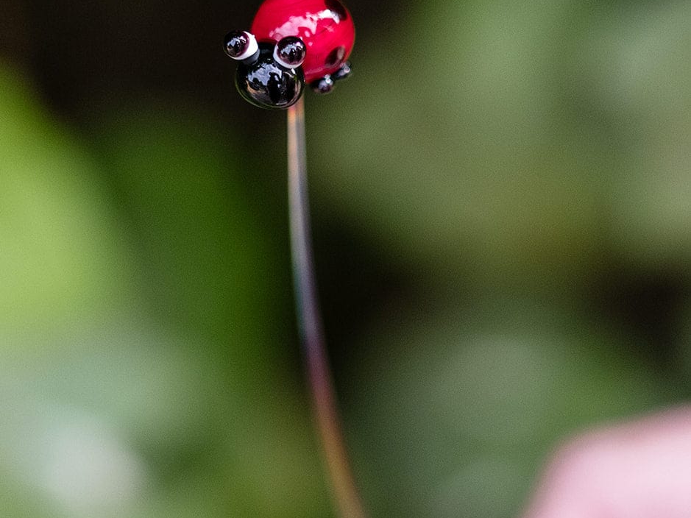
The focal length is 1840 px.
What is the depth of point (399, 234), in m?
0.325
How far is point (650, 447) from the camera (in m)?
0.236
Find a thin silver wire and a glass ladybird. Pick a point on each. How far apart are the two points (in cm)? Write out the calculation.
Thin silver wire: at (330, 427), depth ≈ 22.4 cm
Glass ladybird: at (292, 47), depth ≈ 17.7 cm
Offset in the image plane ≈ 4.3 cm
Depth offset = 22.4 − 17.7 = 4.7 cm
Distance = √(offset in the image plane² + depth offset²) = √(4.3² + 4.7²) = 6.4 cm
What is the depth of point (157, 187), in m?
0.316
